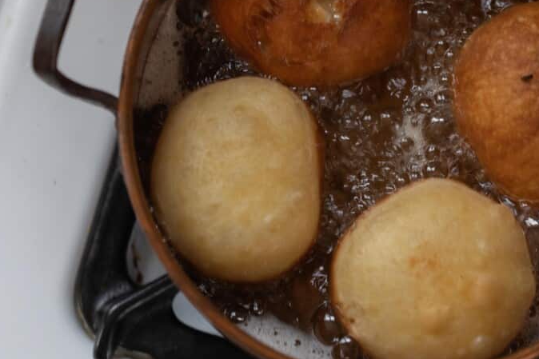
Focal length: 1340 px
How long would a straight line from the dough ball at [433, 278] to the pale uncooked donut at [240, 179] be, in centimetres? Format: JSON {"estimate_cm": 9.5}
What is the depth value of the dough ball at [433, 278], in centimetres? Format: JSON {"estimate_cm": 57.7}
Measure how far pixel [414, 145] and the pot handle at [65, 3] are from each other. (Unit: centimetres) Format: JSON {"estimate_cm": 18.0}
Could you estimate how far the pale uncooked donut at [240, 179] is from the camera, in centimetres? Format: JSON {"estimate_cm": 58.8}
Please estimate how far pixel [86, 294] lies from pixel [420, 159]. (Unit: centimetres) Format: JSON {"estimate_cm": 17.1}
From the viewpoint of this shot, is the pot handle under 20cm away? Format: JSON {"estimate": false}
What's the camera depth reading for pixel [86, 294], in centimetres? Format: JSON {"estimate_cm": 64.1}
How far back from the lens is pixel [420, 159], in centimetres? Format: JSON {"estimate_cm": 63.1}
